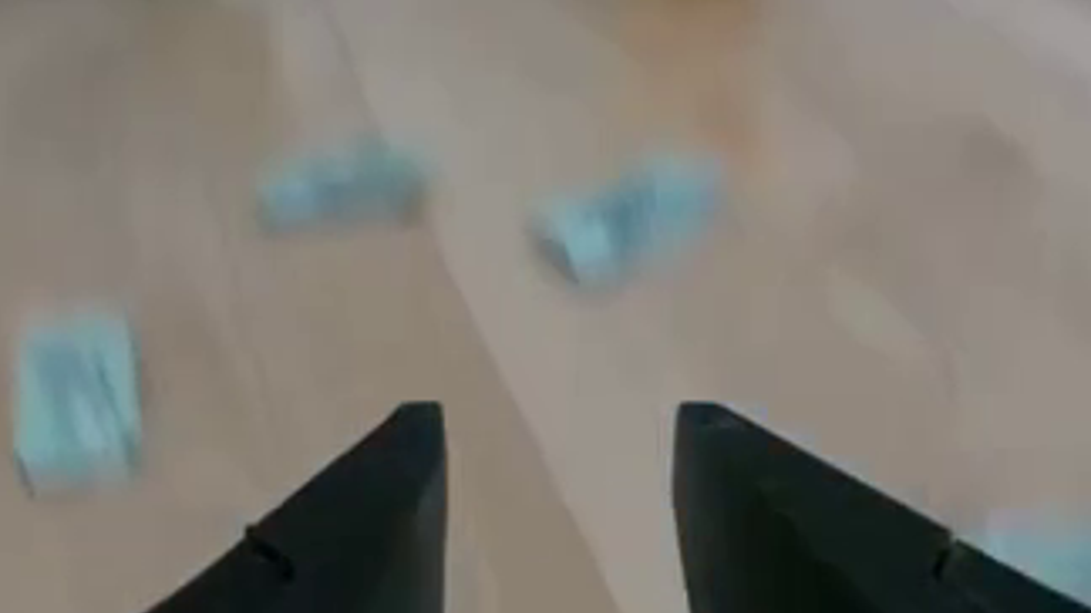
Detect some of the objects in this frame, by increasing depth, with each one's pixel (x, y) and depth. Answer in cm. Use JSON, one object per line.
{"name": "light green block", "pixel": [75, 378], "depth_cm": 30.7}
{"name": "light green block", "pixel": [644, 217], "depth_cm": 33.7}
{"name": "light green block", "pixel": [368, 180], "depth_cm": 37.3}

